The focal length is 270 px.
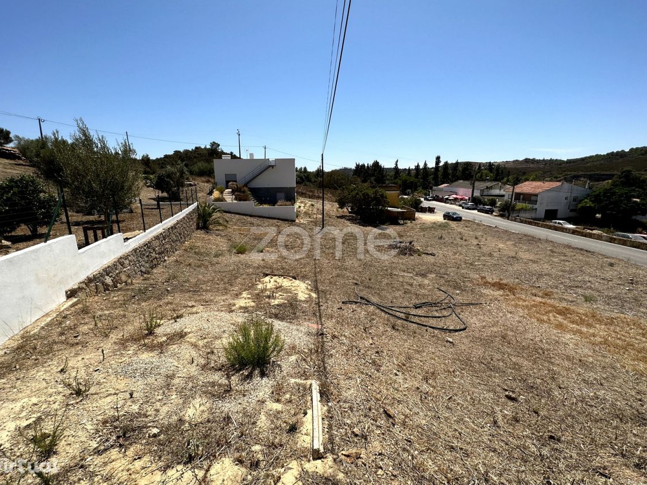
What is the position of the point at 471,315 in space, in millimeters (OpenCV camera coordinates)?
(4505, 2232, 8375)

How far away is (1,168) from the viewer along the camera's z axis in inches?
913

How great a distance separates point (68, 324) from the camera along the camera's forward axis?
16.4 ft

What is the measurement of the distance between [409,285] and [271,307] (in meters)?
6.15

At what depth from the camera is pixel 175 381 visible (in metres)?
3.89

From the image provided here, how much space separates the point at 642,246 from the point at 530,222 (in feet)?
45.8

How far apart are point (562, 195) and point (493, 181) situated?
36.4 m

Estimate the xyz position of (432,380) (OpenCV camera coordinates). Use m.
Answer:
(2.00, 2.54, 5.01)

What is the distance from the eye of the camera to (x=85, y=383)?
3.59m

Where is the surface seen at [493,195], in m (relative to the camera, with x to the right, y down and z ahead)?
(39.91, -10.91, 64.85)

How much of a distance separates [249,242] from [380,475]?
1359 centimetres

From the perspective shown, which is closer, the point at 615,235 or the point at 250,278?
the point at 250,278

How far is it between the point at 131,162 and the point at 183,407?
37.7ft

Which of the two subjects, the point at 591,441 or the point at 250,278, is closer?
the point at 591,441

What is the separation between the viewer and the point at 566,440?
157 inches

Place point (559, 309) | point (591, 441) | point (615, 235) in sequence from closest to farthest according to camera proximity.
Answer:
point (591, 441), point (559, 309), point (615, 235)

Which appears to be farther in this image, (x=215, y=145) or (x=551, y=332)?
(x=215, y=145)

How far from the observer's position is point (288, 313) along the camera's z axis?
6948 millimetres

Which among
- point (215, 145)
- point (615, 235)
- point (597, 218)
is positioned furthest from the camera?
point (215, 145)

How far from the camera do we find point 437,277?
40.7 ft

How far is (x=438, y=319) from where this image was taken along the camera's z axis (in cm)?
791

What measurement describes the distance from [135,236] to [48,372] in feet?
20.7

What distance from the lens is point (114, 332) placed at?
16.2ft
